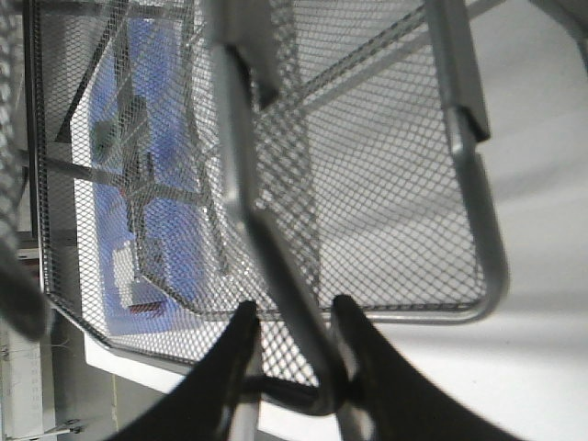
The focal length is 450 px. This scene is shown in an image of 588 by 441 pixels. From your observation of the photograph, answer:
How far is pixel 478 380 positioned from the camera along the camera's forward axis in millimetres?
187

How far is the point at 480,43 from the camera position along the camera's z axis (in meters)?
0.183

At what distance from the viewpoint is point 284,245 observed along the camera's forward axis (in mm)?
72

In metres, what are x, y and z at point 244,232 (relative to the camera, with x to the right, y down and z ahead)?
(-0.007, 0.003, 0.068)

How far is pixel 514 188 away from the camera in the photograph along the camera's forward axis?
17.3cm

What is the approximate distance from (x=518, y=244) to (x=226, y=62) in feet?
0.480

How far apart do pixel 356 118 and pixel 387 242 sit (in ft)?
0.209

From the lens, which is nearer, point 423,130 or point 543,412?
point 543,412

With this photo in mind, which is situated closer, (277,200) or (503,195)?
(503,195)

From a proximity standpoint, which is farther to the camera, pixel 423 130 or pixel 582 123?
pixel 423 130

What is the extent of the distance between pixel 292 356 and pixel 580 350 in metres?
0.098

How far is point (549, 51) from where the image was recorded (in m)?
0.162

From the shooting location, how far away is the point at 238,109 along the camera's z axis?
0.220ft

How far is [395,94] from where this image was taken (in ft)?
0.679

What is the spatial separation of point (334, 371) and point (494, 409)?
5.17 inches

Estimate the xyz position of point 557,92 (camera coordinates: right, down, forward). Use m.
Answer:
(0.093, -0.041, 0.160)

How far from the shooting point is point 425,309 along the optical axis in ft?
0.494

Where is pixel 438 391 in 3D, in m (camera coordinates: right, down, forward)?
(0.024, 0.029, 0.073)

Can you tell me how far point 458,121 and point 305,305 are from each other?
6.2 cm

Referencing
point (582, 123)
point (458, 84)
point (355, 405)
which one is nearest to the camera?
point (355, 405)

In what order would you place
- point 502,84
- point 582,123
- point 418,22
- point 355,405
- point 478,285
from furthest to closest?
point 418,22
point 502,84
point 582,123
point 478,285
point 355,405

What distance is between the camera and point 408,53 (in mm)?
201

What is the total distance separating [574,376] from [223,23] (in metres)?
0.164
